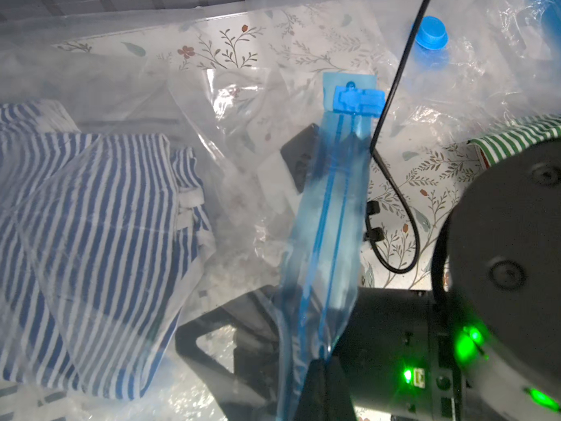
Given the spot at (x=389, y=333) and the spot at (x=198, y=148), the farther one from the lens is the spot at (x=198, y=148).
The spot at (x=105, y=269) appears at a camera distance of 27 cm.
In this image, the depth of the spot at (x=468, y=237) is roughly 5 cm.
